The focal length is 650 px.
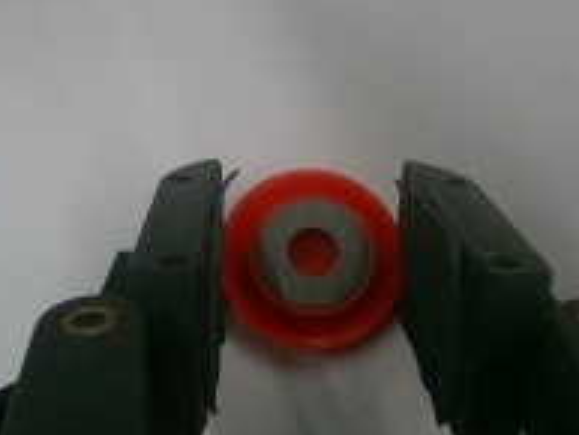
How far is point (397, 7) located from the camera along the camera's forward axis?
131 millimetres

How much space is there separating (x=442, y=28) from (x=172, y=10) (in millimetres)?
54

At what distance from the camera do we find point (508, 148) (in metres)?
0.119

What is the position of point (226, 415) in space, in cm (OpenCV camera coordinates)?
(-1.0, 3.0, 9.9)

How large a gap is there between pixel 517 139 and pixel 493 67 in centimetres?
1.6

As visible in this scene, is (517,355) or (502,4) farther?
(502,4)

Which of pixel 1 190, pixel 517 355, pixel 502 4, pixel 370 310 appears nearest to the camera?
pixel 517 355

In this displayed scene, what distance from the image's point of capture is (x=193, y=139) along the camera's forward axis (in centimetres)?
11.7

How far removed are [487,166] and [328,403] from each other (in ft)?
0.166

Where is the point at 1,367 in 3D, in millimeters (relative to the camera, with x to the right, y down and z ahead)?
(-45, 23, 100)

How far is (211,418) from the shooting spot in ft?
0.324

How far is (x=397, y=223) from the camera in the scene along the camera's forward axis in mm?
96

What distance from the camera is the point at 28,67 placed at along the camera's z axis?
12.2cm

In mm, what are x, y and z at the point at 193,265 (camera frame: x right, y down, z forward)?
(-11, 5, 72)

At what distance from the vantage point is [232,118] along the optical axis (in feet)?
0.392

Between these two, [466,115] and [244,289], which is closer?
[244,289]

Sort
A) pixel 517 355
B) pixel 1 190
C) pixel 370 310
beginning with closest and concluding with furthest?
1. pixel 517 355
2. pixel 370 310
3. pixel 1 190

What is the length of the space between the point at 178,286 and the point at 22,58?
2.95 inches

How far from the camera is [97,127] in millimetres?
118

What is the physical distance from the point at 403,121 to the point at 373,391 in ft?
0.160

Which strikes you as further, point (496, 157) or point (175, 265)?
point (496, 157)

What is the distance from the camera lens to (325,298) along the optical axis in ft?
0.298

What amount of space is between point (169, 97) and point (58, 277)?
39 millimetres
